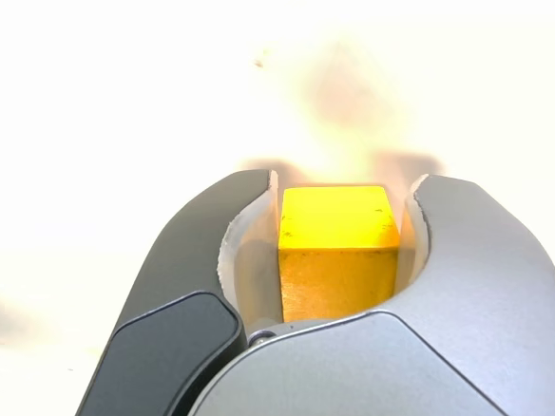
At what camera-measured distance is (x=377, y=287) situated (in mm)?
116

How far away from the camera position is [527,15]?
108 mm

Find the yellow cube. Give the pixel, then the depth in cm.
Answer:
(338, 255), 11.2 cm

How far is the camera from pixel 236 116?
0.139 m

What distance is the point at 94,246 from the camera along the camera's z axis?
190 millimetres

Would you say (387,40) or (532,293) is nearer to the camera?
(532,293)

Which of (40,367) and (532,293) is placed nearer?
(532,293)

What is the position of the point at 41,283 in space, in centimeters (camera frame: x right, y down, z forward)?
(-13.6, 4.4, 21.1)

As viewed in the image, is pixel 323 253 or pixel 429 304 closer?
pixel 429 304

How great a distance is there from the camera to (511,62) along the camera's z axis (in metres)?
0.115

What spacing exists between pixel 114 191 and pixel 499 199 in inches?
6.32

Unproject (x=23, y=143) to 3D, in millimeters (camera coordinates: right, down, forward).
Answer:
(-113, -29, 163)

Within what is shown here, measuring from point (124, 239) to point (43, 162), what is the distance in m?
0.050

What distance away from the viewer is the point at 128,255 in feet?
0.621

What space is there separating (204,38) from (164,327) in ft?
0.325

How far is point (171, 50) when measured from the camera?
5.14 inches

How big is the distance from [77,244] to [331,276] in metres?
0.142

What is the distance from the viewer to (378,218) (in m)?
0.122
